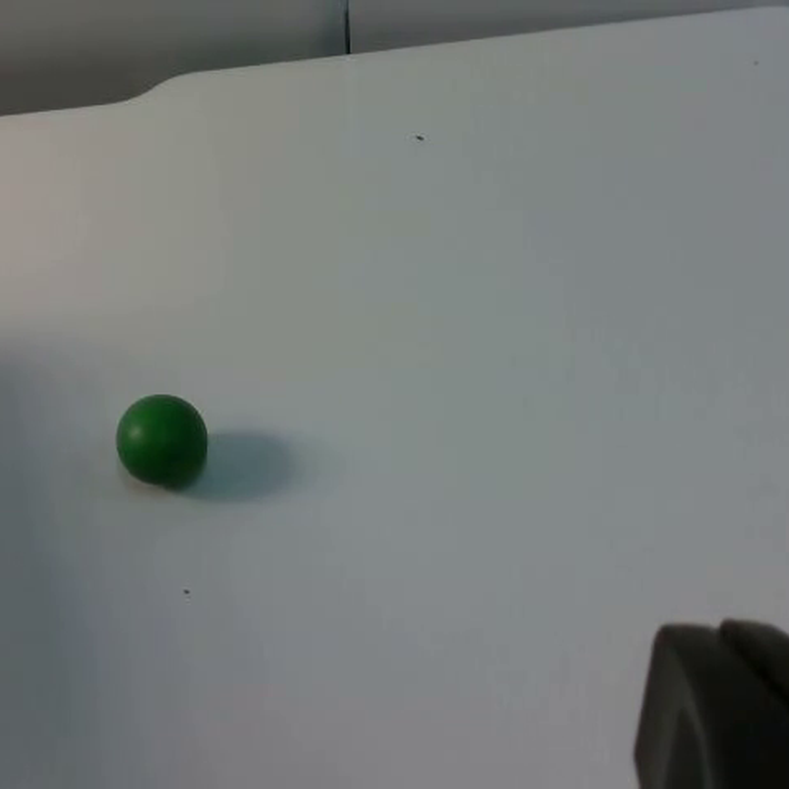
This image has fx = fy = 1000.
> For this image, determine the depth of the green ball located at (161, 434). I need it in metres.
The depth at the green ball located at (161, 434) is 0.453 m.
> For a two-finger grasp, how wide is the green ball located at (161, 434) in metres?
The real width of the green ball located at (161, 434) is roughly 0.040 m.
